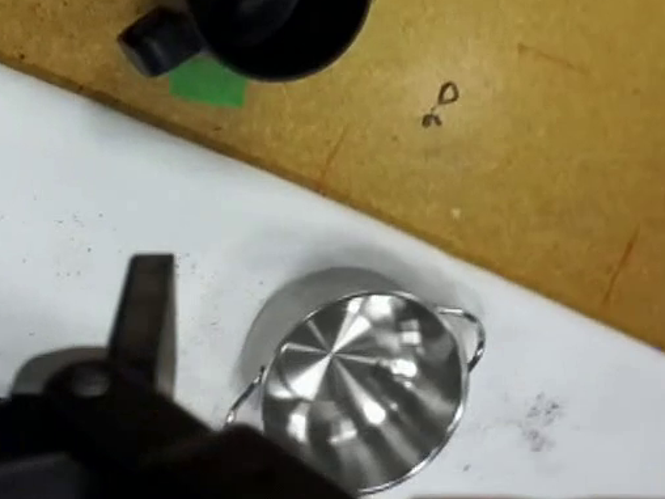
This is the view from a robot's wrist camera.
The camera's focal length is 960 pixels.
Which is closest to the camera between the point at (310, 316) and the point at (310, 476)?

The point at (310, 476)

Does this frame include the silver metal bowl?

Yes

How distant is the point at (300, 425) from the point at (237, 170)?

14.8 cm

